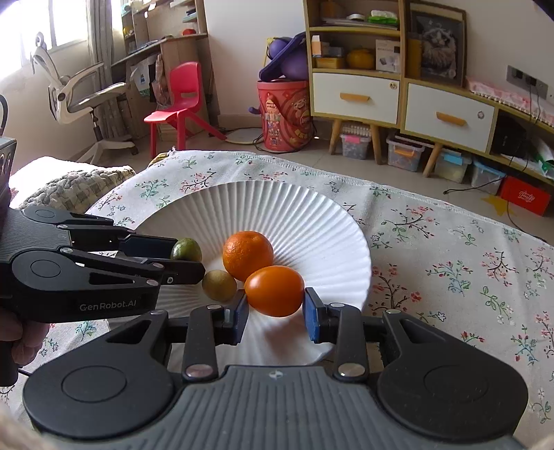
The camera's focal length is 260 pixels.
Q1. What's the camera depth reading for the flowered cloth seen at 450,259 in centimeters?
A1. 21.8 centimetres

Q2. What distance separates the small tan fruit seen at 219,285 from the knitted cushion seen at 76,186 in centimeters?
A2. 36.7 centimetres

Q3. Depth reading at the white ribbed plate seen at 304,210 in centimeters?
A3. 23.5 centimetres

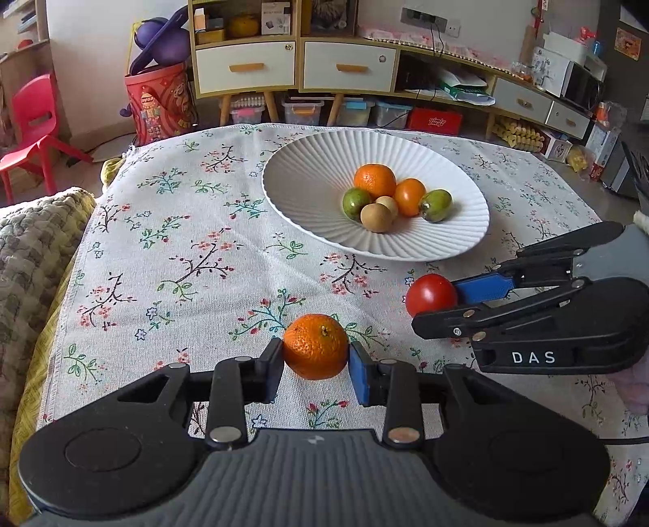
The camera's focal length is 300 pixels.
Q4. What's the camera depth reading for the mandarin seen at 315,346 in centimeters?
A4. 14.1 centimetres

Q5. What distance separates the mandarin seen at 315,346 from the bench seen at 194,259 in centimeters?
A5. 14.1 centimetres

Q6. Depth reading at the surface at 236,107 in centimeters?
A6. 103.2 centimetres

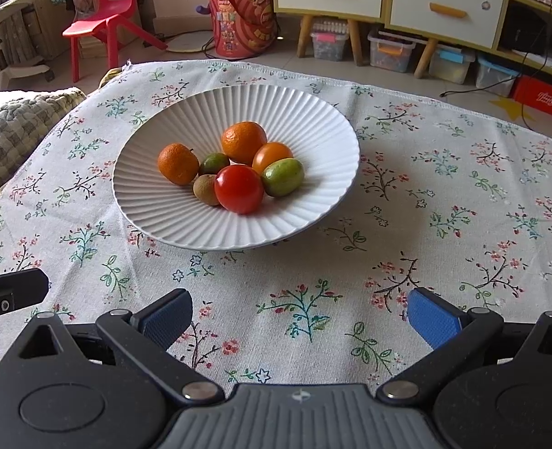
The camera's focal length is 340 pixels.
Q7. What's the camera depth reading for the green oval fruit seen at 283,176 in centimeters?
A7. 25.3 centimetres

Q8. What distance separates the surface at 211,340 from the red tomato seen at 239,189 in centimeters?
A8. 10.7 centimetres

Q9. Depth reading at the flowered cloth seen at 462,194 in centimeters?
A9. 28.8 centimetres

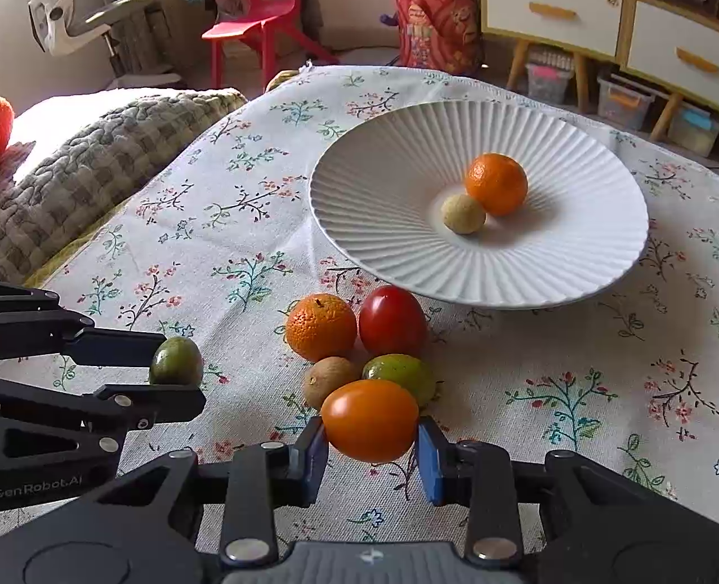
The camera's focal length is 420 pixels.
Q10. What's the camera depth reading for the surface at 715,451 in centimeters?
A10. 14.9 centimetres

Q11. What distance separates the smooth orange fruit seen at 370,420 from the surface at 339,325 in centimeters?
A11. 7.7 centimetres

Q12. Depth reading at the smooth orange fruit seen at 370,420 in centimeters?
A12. 12.9 centimetres

